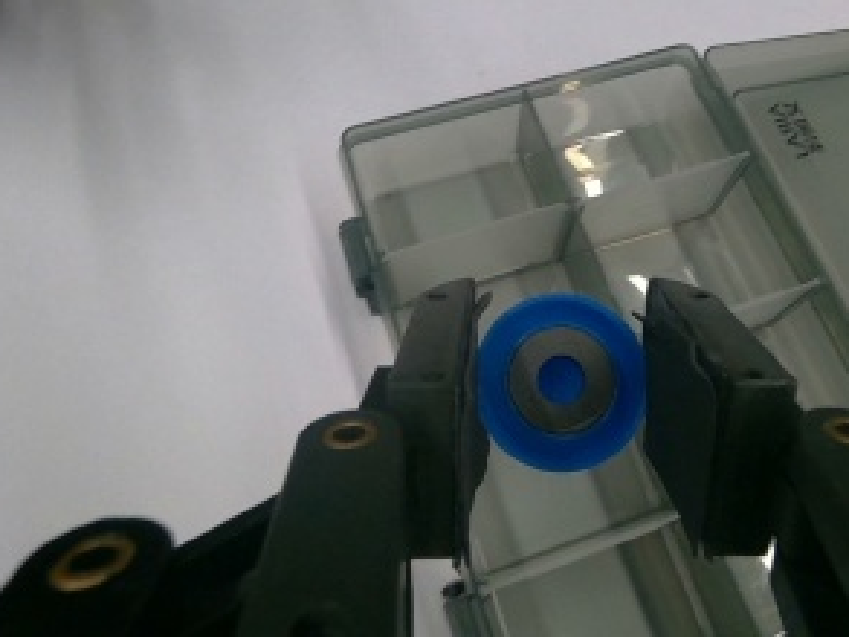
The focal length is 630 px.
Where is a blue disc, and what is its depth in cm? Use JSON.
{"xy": [595, 372], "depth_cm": 9.2}
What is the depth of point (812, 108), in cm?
25.4
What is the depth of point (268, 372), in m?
0.215
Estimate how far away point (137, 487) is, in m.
0.199
